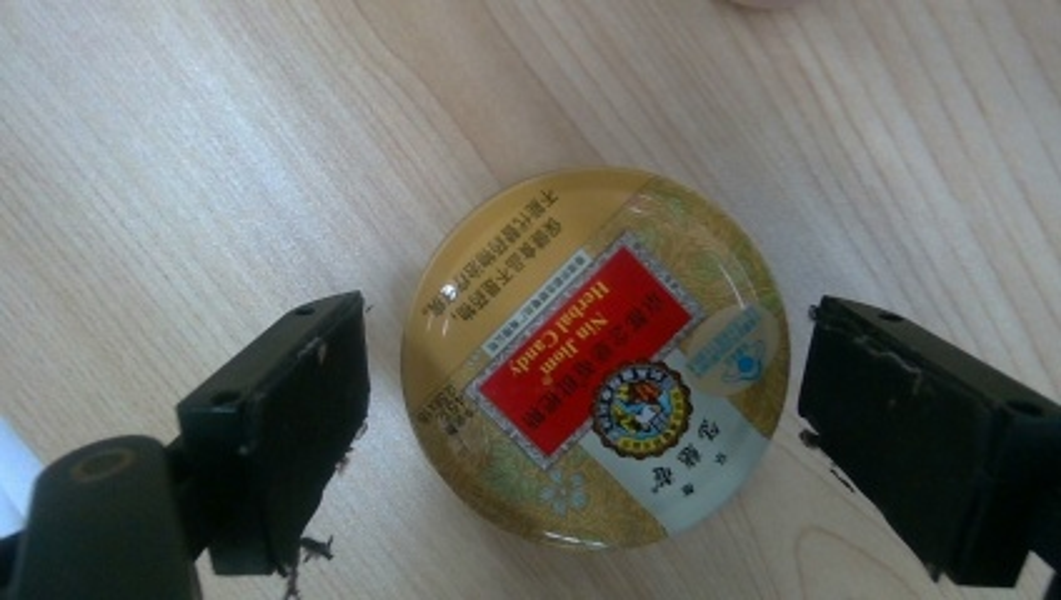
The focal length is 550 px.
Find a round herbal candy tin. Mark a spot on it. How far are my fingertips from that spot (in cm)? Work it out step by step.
Where the fingertips would meet: pixel (572, 331), depth ≈ 11.2 cm
Round herbal candy tin: pixel (594, 343), depth ≈ 9.7 cm
Ahead = object depth - fingertip depth = 9.7 - 11.2 = -1.5 cm
Right of the fingertips ≈ 0.3 cm
Down from the fingertips ≈ 0.1 cm
Total distance = √(ahead² + right² + down²) = √((-1.5)² + 0.3² + 0.1²) = 1.5 cm
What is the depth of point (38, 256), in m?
0.12
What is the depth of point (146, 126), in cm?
11.3
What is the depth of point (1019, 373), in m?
0.12
